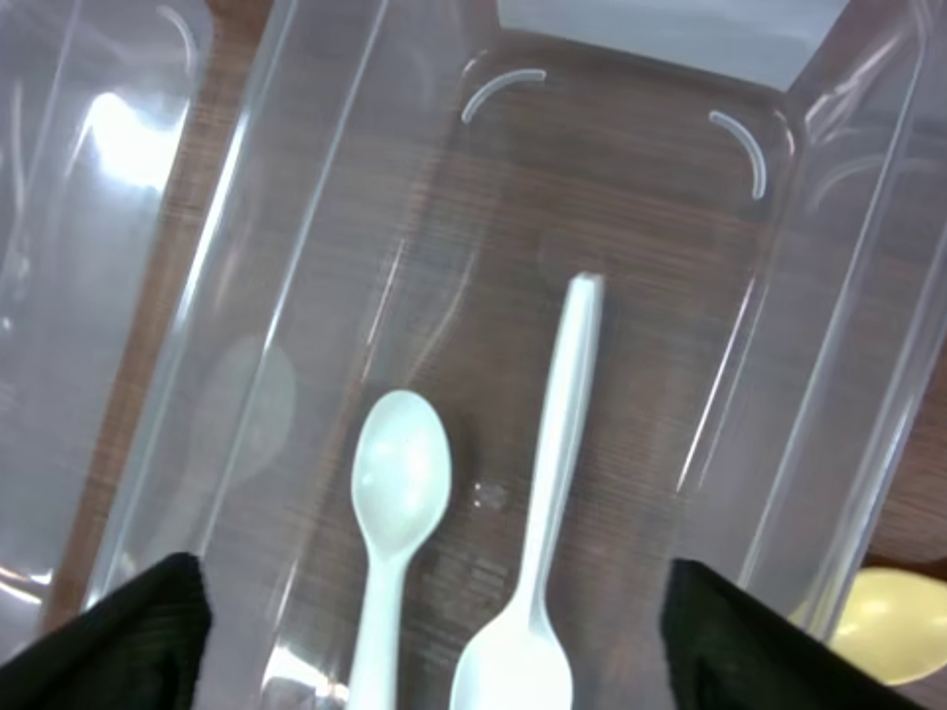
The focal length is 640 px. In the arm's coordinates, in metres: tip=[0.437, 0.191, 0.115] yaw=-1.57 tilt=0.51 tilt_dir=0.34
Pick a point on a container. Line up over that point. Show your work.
Container: pixel (468, 158)
Where the gripper would land: (503, 474)
Gap right in the image ≈ -0.012 m
Gap up in the image ≈ 0.109 m
Image right, in the arm's axes = (cos(yaw), sin(yaw)) = (cos(-1.57), sin(-1.57)) = (0.001, -1.000)
Image up, in the arm's axes = (-sin(yaw), cos(yaw)) = (1.000, 0.001)
Move = gap right · image right + gap up · image up = -0.012 · (0.001, -1.000) + 0.109 · (1.000, 0.001) = (0.109, 0.012) m
Goal = tip + move = (0.437, 0.191) + (0.109, 0.012) = (0.546, 0.203) m
Distance to move = √(0.109² + 0.012²) = 0.110 m
Lined up to begin with (within 0.02 m)? 0.110 ≥ 0.02, so no
